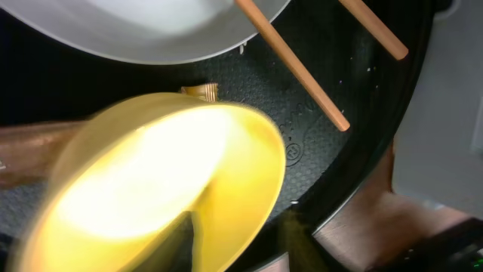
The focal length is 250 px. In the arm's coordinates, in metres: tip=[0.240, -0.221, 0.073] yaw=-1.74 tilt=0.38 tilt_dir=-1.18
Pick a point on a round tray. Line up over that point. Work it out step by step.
Round tray: at (63, 83)
Where the gripper would land: (206, 162)
Error right in the picture ≈ -0.076 m
Error up in the picture ≈ 0.051 m
Picture right, in the arm's axes = (cos(yaw), sin(yaw)) = (cos(-1.74), sin(-1.74)) = (-0.168, -0.986)
Picture up, in the arm's axes = (-sin(yaw), cos(yaw)) = (0.986, -0.168)
Move = error right · picture right + error up · picture up = -0.076 · (-0.168, -0.986) + 0.051 · (0.986, -0.168) = (0.063, 0.066) m
Target = tip + move = (0.240, -0.221) + (0.063, 0.066) = (0.303, -0.155) m
Length of the move = √(0.063² + 0.066²) = 0.091 m
Lined up to begin with (within 0.02 m)? 0.091 ≥ 0.02, so no
